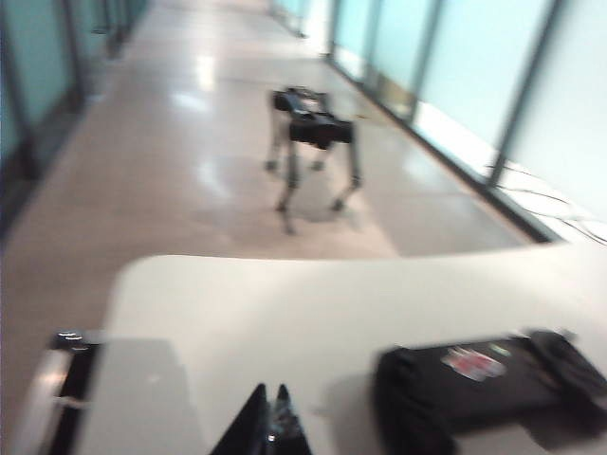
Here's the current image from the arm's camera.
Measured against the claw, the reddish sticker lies right.
